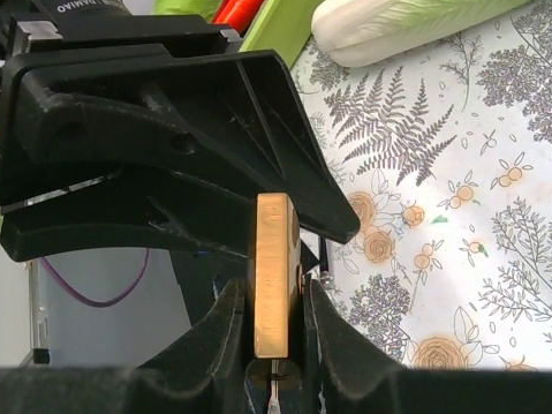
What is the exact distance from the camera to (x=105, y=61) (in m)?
0.136

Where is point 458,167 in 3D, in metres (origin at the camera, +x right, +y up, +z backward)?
(0.141, 0.030, -0.350)

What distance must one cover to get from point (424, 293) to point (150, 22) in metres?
0.272

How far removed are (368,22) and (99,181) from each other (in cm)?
28.7

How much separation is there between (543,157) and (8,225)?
317mm

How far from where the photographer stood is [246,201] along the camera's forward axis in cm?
16.3

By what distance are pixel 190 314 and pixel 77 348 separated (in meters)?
0.305

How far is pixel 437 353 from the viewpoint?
1.051ft

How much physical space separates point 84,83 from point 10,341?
2486 mm

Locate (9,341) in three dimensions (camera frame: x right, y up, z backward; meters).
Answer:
(-1.295, -0.655, -2.167)

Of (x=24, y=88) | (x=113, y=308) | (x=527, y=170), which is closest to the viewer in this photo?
(x=24, y=88)

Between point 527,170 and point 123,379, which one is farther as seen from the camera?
point 527,170

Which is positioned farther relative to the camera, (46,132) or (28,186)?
(28,186)

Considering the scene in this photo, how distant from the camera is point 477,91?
14.02 inches

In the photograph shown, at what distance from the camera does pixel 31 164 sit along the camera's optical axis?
14.1 cm

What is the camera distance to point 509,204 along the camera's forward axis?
12.40 inches

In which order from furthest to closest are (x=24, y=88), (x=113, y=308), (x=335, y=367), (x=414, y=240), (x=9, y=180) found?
(x=113, y=308) > (x=414, y=240) > (x=9, y=180) > (x=24, y=88) > (x=335, y=367)

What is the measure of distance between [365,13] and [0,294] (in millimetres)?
2465

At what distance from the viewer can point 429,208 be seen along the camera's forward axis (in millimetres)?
358

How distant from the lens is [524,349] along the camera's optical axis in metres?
0.282

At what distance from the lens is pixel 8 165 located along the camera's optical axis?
0.448ft

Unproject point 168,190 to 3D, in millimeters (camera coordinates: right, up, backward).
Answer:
(-41, 6, -173)

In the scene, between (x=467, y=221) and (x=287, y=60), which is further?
(x=287, y=60)
